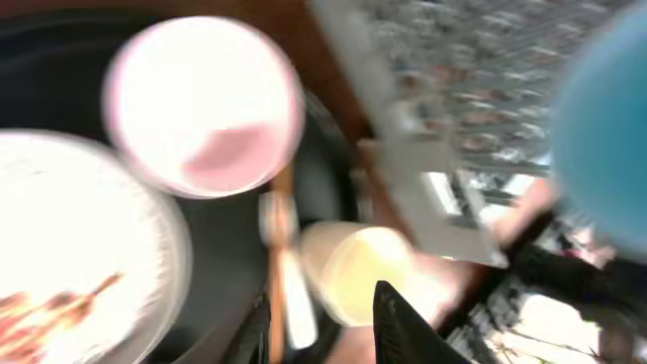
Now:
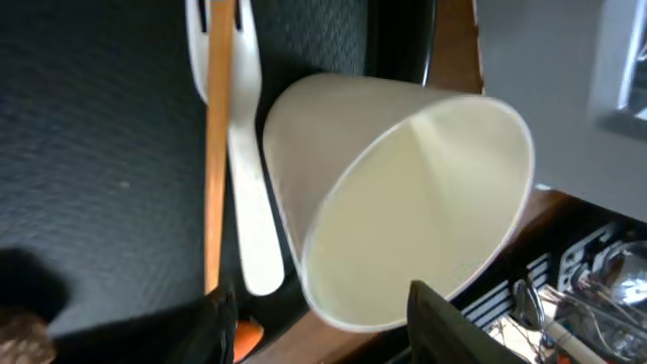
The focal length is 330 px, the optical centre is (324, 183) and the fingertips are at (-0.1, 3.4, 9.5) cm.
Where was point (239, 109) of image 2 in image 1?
[290, 245]
